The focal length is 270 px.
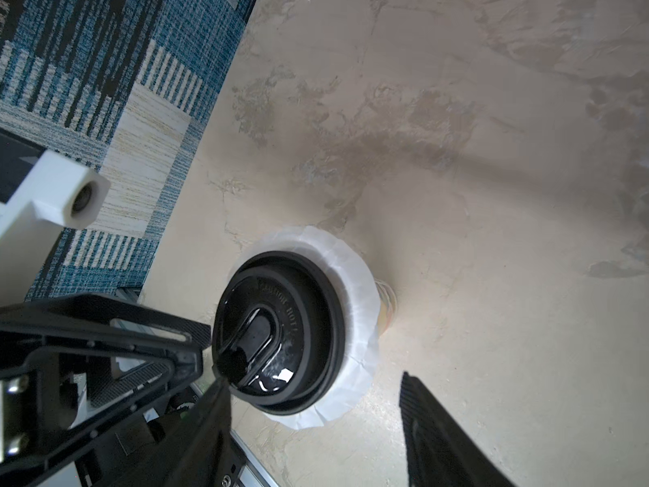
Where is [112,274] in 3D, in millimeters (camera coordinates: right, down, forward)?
(-432, 59, 543)

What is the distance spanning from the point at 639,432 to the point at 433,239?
0.20 m

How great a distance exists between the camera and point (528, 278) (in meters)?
0.26

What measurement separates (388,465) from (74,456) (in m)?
0.28

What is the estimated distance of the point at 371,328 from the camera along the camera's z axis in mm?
150

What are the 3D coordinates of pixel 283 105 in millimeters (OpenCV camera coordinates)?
(-65, -201, 423)

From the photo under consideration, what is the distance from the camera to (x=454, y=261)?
291mm

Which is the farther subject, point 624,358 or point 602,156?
point 602,156

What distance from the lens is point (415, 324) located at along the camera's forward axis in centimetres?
30.0

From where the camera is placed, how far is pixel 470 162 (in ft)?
0.97

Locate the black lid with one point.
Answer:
(278,333)

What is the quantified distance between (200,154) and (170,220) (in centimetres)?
13.1

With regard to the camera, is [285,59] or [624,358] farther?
[285,59]

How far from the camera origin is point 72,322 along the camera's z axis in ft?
0.39

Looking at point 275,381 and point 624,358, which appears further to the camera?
point 624,358

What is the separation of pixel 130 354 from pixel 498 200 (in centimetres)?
32.0

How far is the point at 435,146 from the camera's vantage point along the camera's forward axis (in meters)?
0.32

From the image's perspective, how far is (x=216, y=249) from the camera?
44.9cm
